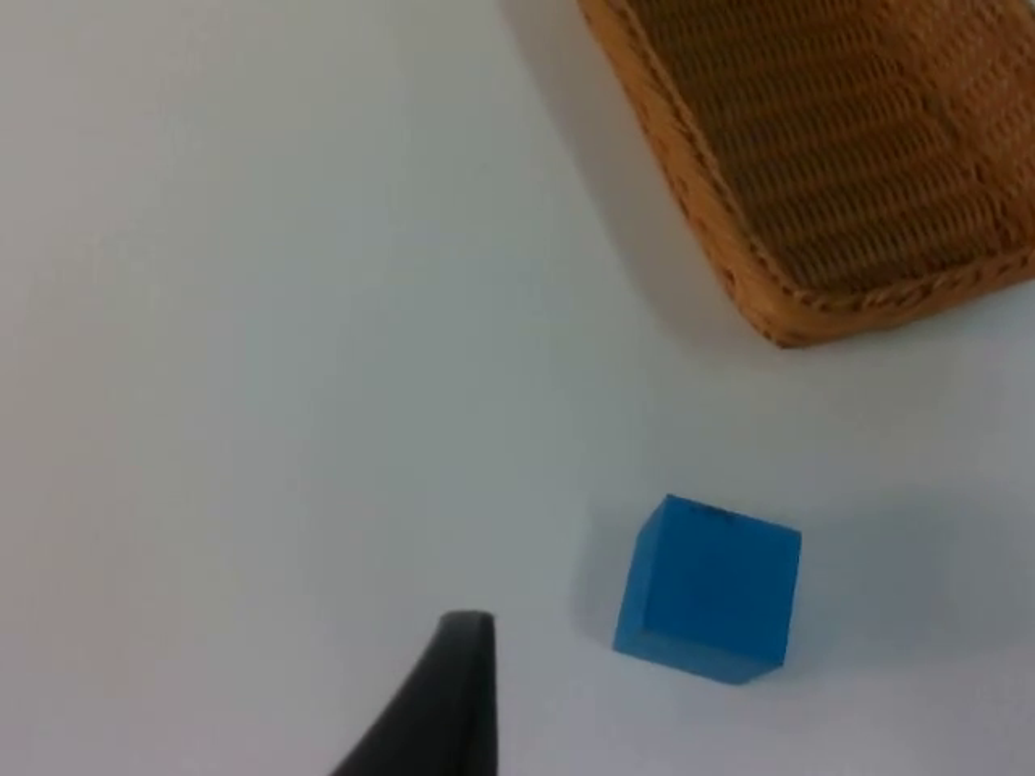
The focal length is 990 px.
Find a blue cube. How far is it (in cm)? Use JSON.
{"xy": [710, 586], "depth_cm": 33.2}
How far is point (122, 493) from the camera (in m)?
0.37
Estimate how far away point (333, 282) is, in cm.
41.9
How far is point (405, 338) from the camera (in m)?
0.41
